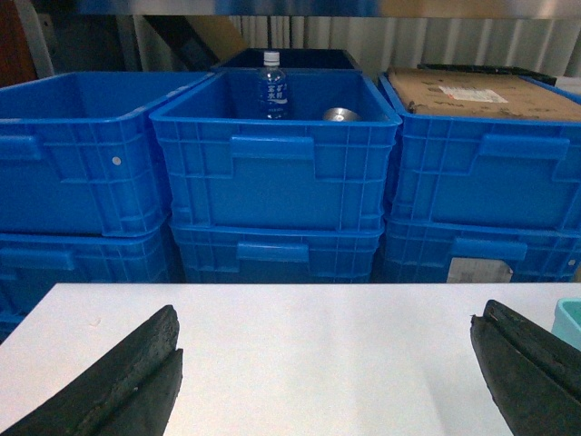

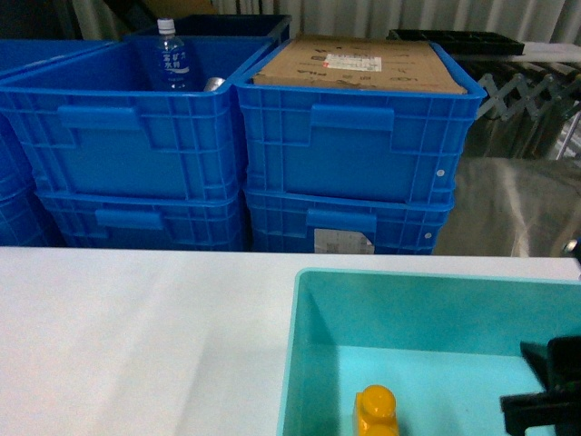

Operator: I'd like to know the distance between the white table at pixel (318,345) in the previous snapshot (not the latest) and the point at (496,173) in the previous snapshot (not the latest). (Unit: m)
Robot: 0.334
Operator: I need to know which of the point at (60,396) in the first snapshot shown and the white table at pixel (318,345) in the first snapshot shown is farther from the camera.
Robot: white table at pixel (318,345) in the first snapshot shown
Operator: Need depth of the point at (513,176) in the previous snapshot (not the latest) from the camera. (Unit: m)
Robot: 0.497
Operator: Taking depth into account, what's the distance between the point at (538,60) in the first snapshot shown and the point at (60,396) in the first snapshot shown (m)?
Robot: 2.293
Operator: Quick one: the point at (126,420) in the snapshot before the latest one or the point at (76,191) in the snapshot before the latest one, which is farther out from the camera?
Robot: point at (76,191) in the snapshot before the latest one
